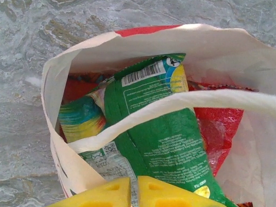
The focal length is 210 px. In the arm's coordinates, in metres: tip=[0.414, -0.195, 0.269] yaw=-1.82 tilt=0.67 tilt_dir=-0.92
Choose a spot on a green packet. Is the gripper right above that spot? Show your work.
Green packet: pixel (165, 134)
Where the gripper would land: (84, 156)
Error right in the image ≈ 0.042 m
Error up in the image ≈ 0.020 m
Image right, in the arm's axes = (cos(yaw), sin(yaw)) = (cos(-1.82), sin(-1.82)) = (-0.247, -0.969)
Image up, in the arm's axes = (-sin(yaw), cos(yaw)) = (0.969, -0.247)
Move = error right * image right + error up * image up = 0.042 * (-0.247, -0.969) + 0.020 * (0.969, -0.247) = (0.009, -0.046) m
Goal = tip + move = (0.414, -0.195) + (0.009, -0.046) = (0.423, -0.241) m
Length of the move = sqrt(0.009^2 + (-0.046)^2) = 0.047 m
Lined up (within 0.02 m)? 0.047 >= 0.02, so no
